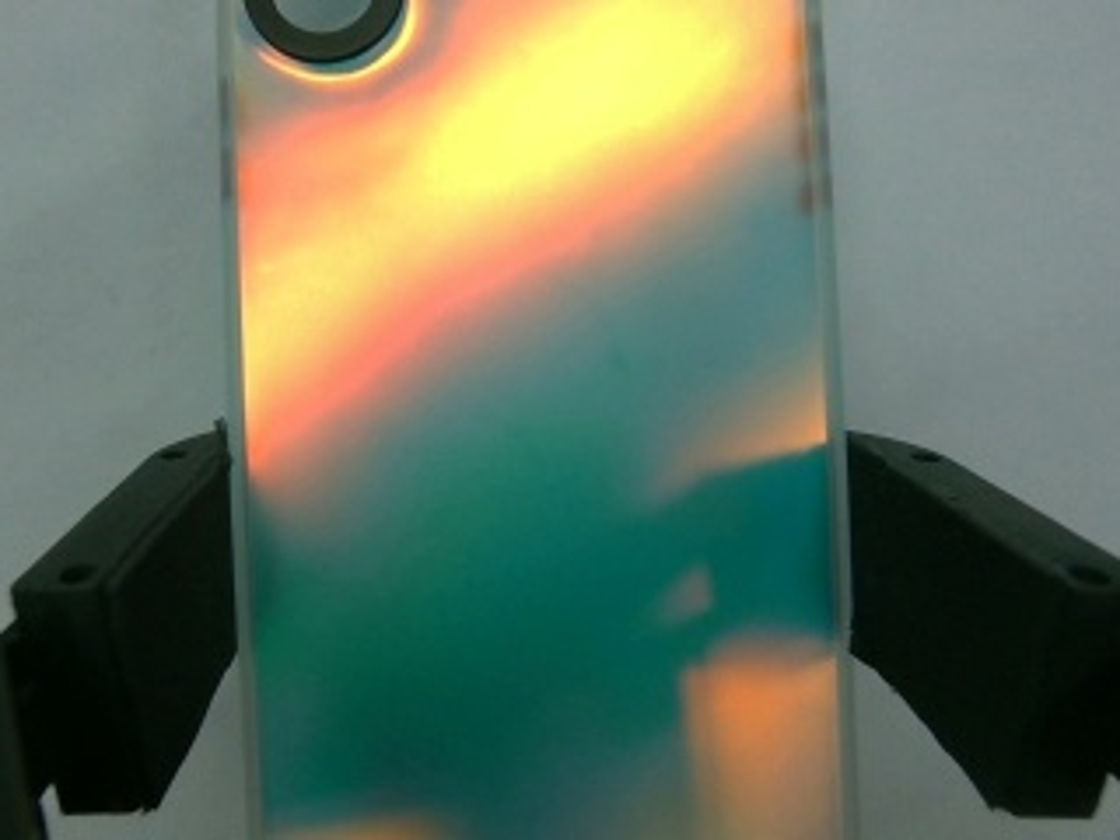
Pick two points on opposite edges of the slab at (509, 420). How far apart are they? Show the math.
True span ≈ 6.4 cm
Edges: (242, 425), (833, 414)
Apparent span = sqrt((833 - 242)^2 + (425 - 414)^2) = 591 px
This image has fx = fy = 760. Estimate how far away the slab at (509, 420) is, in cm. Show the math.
Depth = focal length * true span / apparent span = 760 * 6.4 / 591 = 8.2 cm
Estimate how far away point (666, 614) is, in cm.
8.0
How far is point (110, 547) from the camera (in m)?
0.07
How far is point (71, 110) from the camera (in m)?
0.12
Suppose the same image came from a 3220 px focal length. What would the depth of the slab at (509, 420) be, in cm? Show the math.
Depth = focal length * true span / apparent span = 3220 * 6.4 / 591 = 34.9 cm
